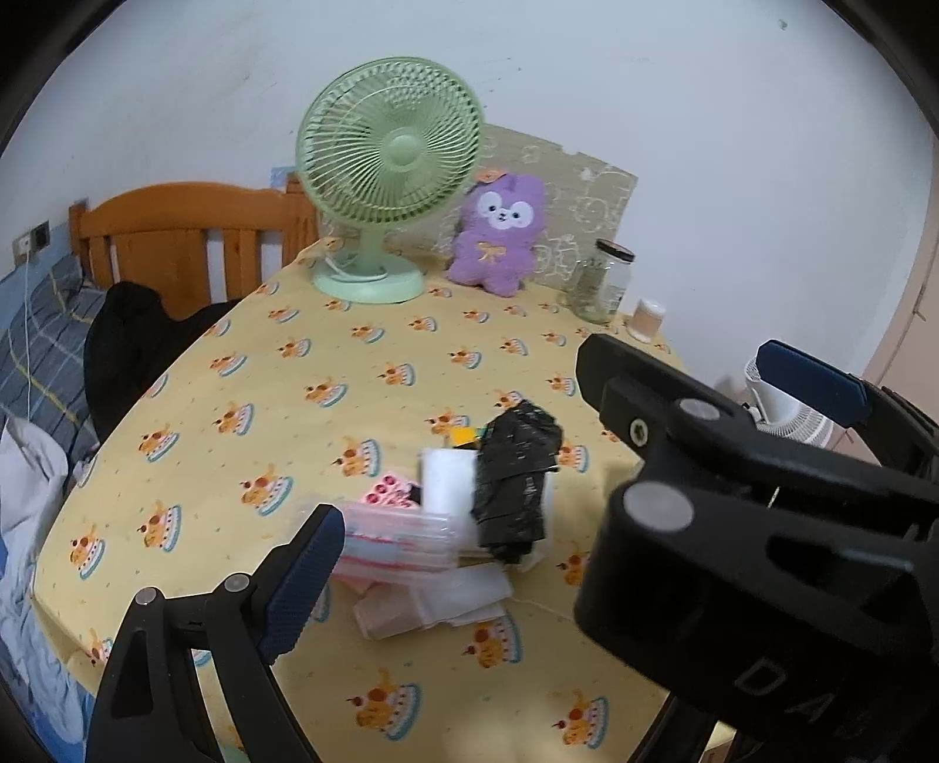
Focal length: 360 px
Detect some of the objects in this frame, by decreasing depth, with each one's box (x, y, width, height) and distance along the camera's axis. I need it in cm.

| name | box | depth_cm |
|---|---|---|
| glass jar | [568, 239, 67, 86] | 56.3 |
| purple plush toy | [446, 174, 99, 123] | 51.5 |
| green fan | [296, 58, 186, 245] | 28.6 |
| black plastic wrapped package | [471, 400, 92, 163] | 21.2 |

